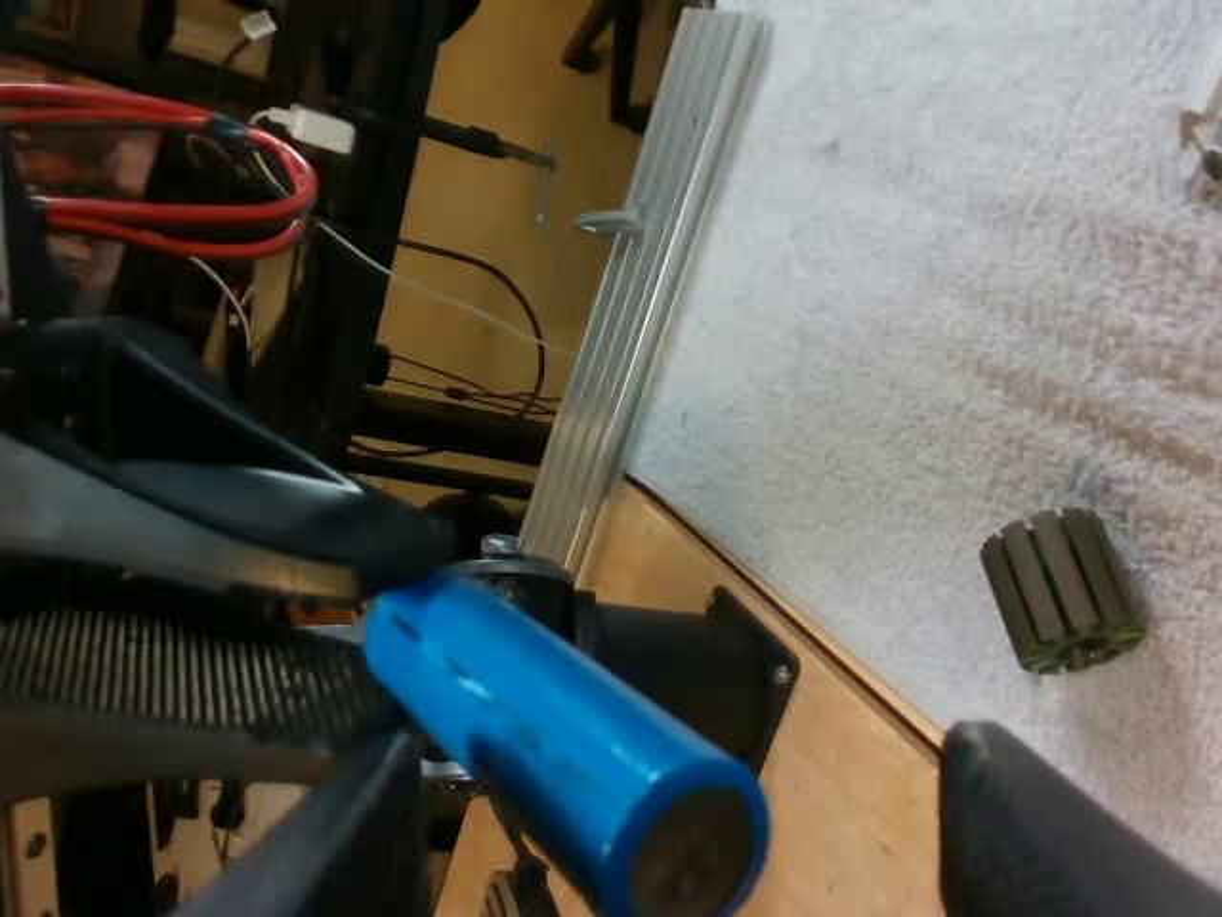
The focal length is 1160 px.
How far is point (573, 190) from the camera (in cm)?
255.2
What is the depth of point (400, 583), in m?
0.146
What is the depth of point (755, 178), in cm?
61.3
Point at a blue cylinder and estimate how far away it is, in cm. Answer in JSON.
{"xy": [642, 810], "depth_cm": 10.0}
